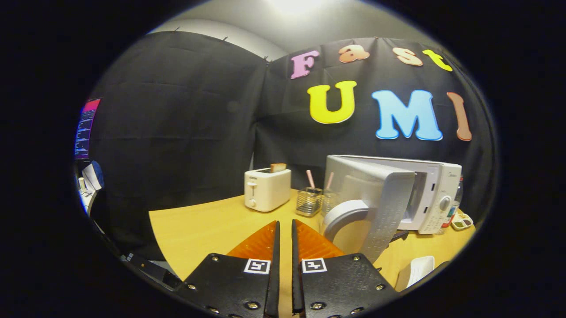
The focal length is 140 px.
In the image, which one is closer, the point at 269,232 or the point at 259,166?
the point at 269,232

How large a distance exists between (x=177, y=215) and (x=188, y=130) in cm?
57.6

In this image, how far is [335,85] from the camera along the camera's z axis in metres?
0.70

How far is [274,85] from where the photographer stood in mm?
993

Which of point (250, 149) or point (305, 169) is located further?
point (250, 149)

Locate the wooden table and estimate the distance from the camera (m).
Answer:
[199, 229], 0.339 m

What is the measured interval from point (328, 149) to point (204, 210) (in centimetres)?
68.3

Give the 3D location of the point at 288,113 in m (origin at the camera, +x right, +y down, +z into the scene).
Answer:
(0.007, -0.391, 0.900)

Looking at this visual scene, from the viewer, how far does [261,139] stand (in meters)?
1.04

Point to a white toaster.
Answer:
[266, 189]

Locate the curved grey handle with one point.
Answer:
(347, 215)

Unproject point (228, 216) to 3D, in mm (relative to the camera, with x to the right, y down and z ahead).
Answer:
(-213, 215, 469)

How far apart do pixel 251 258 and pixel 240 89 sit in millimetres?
1170

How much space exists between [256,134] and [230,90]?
440mm

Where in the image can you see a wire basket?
(309, 201)

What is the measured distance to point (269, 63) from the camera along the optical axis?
107.4 cm

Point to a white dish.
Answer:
(418, 270)

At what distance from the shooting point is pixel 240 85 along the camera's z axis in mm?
920

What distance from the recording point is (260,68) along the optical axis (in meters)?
1.03

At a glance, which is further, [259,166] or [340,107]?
[259,166]

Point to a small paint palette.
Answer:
(461, 220)

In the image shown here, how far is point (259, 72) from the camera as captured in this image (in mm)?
1036

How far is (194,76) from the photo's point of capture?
2.069 ft
